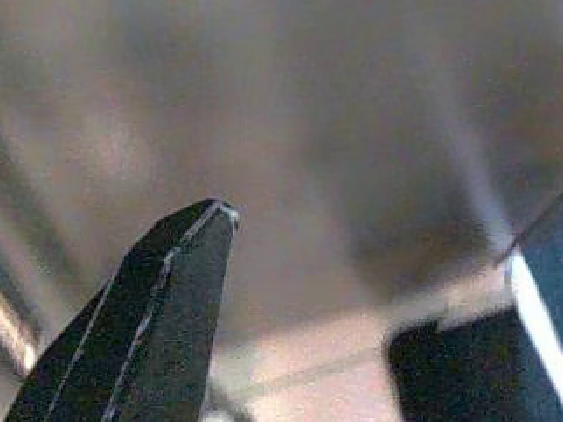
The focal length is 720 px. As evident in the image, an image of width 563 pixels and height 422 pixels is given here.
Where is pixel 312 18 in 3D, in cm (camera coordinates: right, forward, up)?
(1.2, 27.0, 7.4)

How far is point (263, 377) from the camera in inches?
29.91

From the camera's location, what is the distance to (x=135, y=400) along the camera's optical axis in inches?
3.09

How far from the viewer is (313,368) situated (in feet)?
2.527

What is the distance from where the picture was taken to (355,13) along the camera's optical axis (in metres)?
0.273

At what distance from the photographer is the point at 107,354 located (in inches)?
3.18

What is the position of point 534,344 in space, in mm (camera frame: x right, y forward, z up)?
(292, 804, -155)

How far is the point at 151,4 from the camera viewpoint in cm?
23.8

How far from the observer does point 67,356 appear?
82 millimetres

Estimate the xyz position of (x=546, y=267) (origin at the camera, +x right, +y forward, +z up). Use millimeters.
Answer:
(322, 838, -70)

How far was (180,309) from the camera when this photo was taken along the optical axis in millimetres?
93

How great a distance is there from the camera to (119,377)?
78 millimetres
